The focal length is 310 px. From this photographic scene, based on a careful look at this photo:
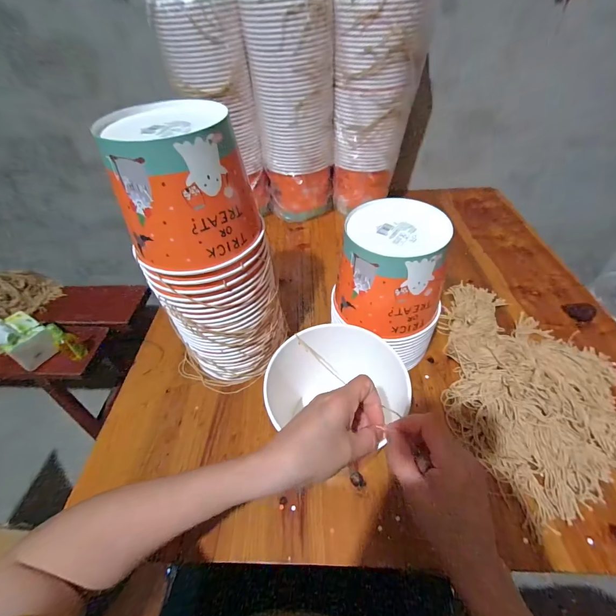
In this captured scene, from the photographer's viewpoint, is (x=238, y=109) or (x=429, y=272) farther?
(x=238, y=109)

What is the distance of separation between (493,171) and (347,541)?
0.952 m

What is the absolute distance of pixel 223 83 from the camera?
1.968ft

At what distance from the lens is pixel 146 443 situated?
0.452m

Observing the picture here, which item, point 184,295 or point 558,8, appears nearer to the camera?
point 184,295

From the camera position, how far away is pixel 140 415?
480 millimetres

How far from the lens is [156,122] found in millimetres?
320

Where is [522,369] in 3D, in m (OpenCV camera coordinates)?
(0.305, 0.088, 0.438)

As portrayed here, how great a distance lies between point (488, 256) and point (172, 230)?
0.635 meters

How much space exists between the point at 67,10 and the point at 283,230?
0.635 metres

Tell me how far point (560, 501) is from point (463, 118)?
2.684 feet

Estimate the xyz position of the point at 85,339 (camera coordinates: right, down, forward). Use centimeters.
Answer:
(-57.8, 8.2, 79.5)

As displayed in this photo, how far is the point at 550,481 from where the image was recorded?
0.374m

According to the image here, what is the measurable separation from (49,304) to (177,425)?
0.768m

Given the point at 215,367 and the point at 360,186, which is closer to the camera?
the point at 215,367

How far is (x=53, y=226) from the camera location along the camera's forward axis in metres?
0.973

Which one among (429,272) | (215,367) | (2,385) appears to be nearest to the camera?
(429,272)

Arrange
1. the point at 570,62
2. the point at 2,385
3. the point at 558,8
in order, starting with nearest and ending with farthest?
the point at 558,8 → the point at 570,62 → the point at 2,385

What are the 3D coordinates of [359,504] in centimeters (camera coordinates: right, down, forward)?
(6.4, 24.5, 38.2)

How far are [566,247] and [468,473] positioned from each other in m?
0.997

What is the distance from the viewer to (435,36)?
665 mm

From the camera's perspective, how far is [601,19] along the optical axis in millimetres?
639

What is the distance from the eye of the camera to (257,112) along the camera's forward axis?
653 mm
